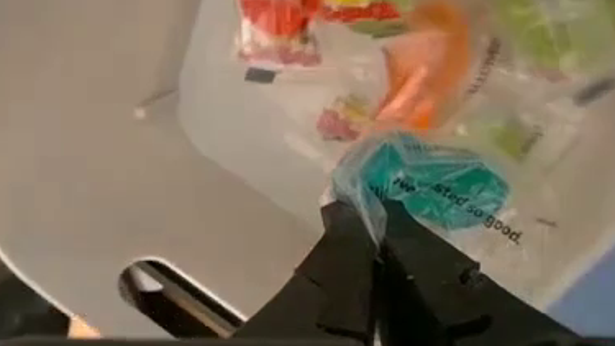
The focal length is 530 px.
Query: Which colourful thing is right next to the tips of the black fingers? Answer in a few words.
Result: the teal wrapped item
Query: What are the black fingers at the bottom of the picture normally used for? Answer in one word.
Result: gripping
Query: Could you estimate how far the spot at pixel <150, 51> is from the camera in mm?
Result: 169
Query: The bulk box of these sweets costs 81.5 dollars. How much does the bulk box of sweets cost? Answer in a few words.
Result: 81.5 dollars
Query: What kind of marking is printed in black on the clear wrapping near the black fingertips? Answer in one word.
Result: text
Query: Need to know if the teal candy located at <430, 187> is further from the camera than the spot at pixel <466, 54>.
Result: No
